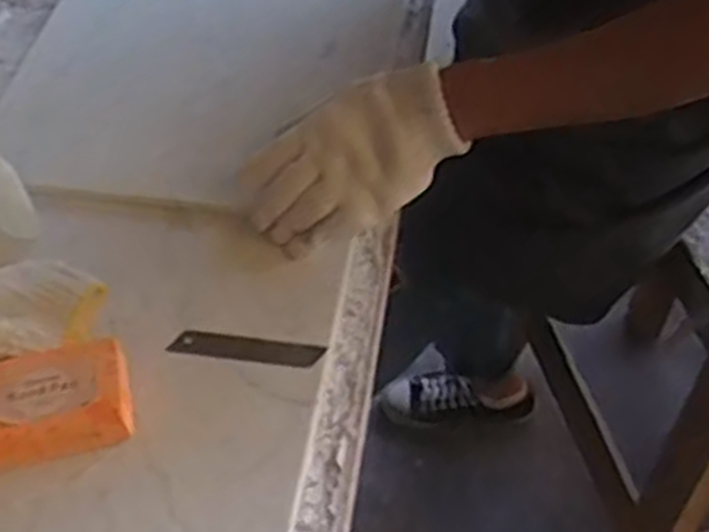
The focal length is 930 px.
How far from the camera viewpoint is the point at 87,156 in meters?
0.68

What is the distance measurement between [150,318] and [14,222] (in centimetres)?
12.8

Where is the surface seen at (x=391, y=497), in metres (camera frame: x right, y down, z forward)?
(0.054, 0.336, 1.363)

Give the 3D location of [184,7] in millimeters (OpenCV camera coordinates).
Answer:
(-145, -221, 783)

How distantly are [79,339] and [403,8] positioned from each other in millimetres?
417

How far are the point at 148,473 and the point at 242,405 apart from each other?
69mm

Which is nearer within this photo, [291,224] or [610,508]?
[291,224]

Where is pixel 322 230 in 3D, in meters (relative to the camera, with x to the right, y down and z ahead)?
(-0.022, -0.024, 0.631)

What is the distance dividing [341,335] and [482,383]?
771mm

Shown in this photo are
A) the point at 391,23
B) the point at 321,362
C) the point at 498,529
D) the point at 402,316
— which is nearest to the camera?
the point at 321,362

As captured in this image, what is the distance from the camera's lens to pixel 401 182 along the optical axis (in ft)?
2.03

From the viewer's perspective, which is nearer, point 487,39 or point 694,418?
point 487,39

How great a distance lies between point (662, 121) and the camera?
692 mm

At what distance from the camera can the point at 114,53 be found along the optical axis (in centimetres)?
74.9

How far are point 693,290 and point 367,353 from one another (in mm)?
381

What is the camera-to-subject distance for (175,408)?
57.4 cm

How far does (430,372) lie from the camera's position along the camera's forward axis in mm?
1450

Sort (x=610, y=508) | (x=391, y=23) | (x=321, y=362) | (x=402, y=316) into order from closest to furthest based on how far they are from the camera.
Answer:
(x=321, y=362)
(x=391, y=23)
(x=402, y=316)
(x=610, y=508)

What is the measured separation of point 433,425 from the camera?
141.2 cm

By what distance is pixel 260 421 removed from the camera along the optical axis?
0.57m

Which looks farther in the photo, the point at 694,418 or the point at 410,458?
the point at 410,458

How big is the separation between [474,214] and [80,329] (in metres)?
0.39

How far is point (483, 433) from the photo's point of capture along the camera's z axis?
1403 mm
